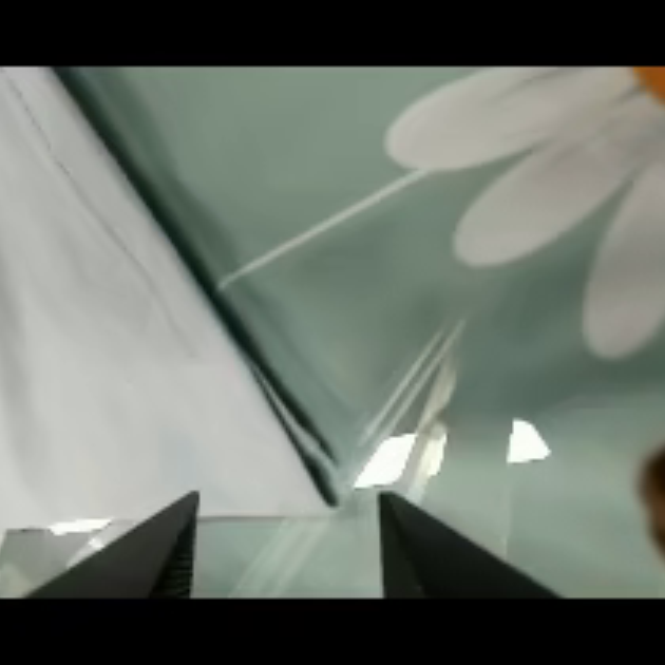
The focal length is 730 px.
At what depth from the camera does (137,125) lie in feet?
0.556

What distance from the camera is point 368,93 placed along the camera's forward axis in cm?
13.9

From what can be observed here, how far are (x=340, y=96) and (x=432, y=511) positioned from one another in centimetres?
11.3

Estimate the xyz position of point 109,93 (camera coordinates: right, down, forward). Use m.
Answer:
(-0.052, -0.055, 0.168)

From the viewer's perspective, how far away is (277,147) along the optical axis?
0.155 meters

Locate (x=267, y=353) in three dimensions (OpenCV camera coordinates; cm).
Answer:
(-1.7, 0.6, 19.3)

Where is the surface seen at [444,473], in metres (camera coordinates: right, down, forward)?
(0.029, 0.036, 0.188)

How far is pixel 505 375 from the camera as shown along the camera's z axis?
0.162 m

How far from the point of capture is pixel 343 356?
181 mm

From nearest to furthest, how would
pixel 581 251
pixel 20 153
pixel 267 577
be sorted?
pixel 581 251 < pixel 20 153 < pixel 267 577

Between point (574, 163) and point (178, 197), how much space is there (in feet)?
0.300

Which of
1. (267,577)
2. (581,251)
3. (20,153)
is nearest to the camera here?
(581,251)

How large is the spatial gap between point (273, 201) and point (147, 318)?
6.6 centimetres

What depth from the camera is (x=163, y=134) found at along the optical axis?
0.167 metres

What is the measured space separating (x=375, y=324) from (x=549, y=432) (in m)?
0.046

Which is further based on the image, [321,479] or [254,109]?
[321,479]

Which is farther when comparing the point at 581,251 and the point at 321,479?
the point at 321,479

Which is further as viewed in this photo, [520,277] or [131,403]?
[131,403]

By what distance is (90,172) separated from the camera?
0.609 feet

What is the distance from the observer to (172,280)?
0.638 feet

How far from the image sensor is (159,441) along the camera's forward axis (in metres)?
0.244

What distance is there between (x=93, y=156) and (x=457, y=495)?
0.128 meters
